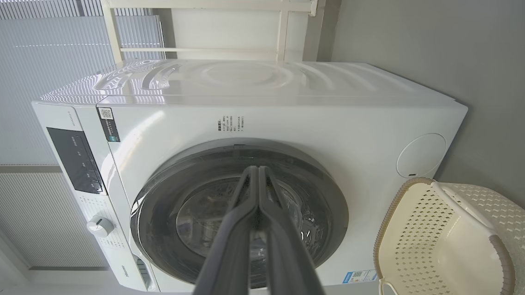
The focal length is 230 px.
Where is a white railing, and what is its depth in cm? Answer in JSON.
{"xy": [283, 5], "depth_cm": 94.7}
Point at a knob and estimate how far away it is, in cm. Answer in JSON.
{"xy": [100, 227], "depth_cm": 48.0}
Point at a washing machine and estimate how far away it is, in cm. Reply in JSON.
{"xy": [160, 126], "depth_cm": 38.0}
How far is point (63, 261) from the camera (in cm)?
166.6
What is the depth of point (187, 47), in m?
1.049
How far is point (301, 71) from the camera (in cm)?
57.1
